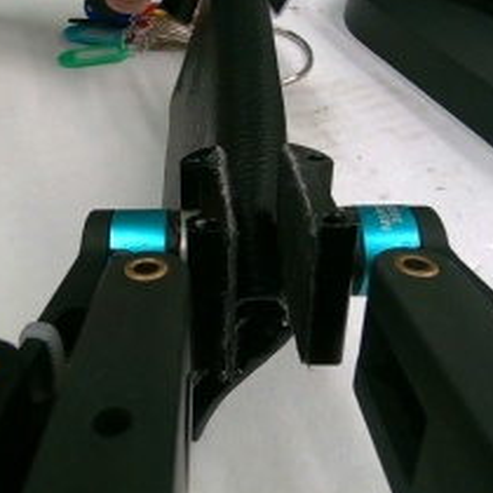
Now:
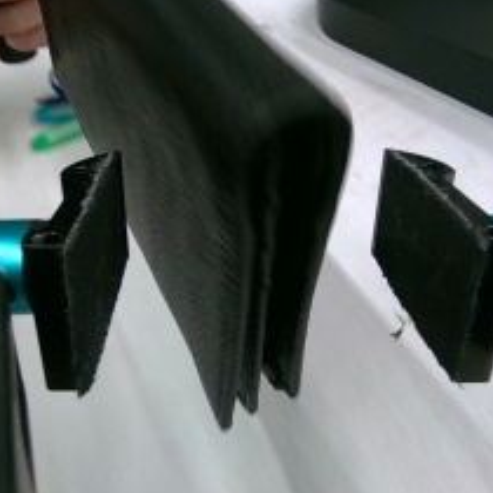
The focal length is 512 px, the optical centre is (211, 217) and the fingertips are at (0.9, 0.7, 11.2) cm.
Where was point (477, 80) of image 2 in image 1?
[476, 102]
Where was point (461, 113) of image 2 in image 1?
[455, 127]
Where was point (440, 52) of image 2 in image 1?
[450, 71]
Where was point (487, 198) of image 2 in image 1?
[464, 201]
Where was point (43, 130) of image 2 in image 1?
[72, 49]
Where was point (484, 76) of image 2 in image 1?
[483, 100]
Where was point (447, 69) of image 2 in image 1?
[451, 88]
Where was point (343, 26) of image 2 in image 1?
[367, 28]
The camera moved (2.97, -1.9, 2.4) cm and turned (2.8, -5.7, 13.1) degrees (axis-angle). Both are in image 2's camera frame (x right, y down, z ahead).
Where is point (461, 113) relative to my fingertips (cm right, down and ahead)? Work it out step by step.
Same point in image 1: (455, 127)
Lens distortion: small
Corrected for the turn = (455, 127) rotated by (-2.8, 5.7, -13.1) degrees = (492, 87)
Disparity in x = 492 - 461 = 31 px
Pixels from centre = 492 - 211 = 281 px
Depth = (focal length * move right - pixels from centre * move ahead) / disparity = (512 * 2.97 - 281 * 2.4) / 31 = (1520.64 - 674.4) / 31 = 846.24 / 31 = 27.3 cm
Right of the camera = (x - centre x) * depth / focal length = (461 - 211) * 27.3 / 512 = 13.3 cm
Down from the camera = (y - centre y) * depth / focal length = (113 - 217) * 27.3 / 512 = -5.5 cm
Offset = (right, down, depth) - fingertips = (13.3, -5.5, 27.3) - (0.9, 0.7, 11.2) = (12.4, -6.2, 16.1) cm
Would closing now pinch that exact spot? no
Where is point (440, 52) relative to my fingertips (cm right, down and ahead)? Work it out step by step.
Same point in image 1: (450, 71)
Lens distortion: small
Corrected for the turn = (450, 71) rotated by (-2.8, 5.7, -13.1) degrees = (472, 33)
Disparity in x = 472 - 440 = 32 px
Pixels from centre = 472 - 211 = 261 px
Depth = (focal length * move right - pixels from centre * move ahead) / disparity = (512 * 2.97 - 261 * 2.4) / 32 = (1520.64 - 626.4) / 32 = 894.24 / 32 = 27.9 cm
Right of the camera: about 12.6 cm
Down from the camera: about -9.1 cm
Offset = (right, down, depth) - fingertips = (12.6, -9.1, 27.9) - (0.9, 0.7, 11.2) = (11.7, -9.8, 16.7) cm
Would closing now pinch that exact spot? no
